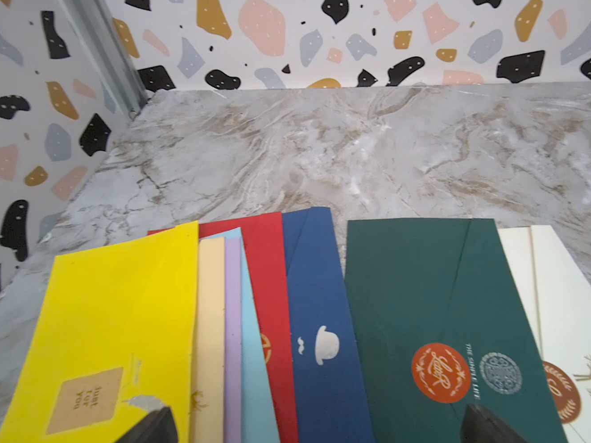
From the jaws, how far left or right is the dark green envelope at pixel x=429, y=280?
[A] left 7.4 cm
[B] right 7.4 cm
B
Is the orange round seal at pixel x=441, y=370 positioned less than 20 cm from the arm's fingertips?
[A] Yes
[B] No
A
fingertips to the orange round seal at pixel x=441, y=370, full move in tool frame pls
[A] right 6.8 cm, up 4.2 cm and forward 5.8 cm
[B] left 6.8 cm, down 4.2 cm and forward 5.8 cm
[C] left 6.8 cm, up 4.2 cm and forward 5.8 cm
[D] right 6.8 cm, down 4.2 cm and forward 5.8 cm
D
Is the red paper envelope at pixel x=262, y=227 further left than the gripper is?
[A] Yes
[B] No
A
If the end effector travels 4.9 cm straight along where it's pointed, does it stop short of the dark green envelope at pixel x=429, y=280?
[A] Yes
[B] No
A
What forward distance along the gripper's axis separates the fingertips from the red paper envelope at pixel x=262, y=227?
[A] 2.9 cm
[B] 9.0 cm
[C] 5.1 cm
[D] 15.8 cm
D
